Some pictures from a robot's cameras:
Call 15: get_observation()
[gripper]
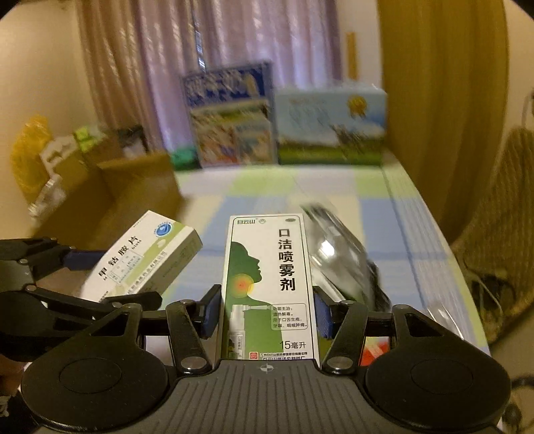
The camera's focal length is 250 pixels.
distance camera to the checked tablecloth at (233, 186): 23.0 inches
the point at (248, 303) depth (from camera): 5.1 inches
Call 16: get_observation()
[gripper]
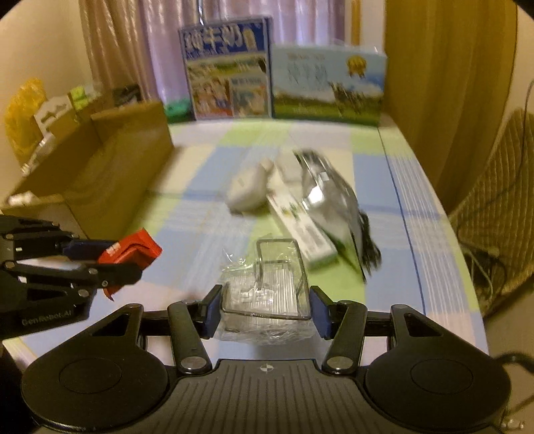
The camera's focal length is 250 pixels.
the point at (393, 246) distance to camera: 12.1 inches
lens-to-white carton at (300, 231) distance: 11.9 inches
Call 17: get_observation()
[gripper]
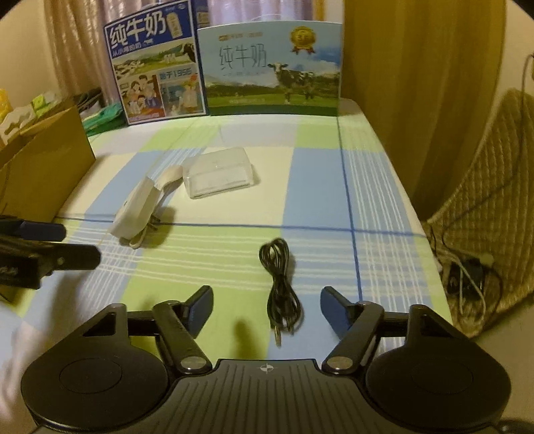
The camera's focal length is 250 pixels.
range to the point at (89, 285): 8.6 inches
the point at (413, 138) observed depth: 23.4 inches
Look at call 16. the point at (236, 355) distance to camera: 8.7 inches
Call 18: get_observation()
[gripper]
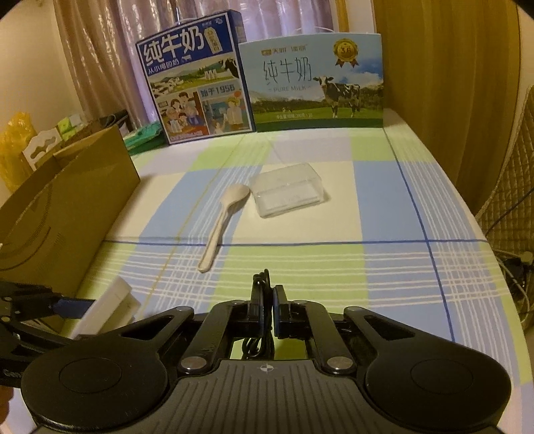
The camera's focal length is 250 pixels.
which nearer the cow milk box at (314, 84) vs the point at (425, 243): The point at (425, 243)
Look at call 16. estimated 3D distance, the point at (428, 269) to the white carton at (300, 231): 7.1 inches
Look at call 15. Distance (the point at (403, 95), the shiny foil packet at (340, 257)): 23.1 inches
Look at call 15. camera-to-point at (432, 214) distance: 31.1 inches
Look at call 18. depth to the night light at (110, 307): 5.7 inches
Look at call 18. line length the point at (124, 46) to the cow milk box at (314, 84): 57.6 inches
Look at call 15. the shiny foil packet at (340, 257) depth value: 11.8 inches
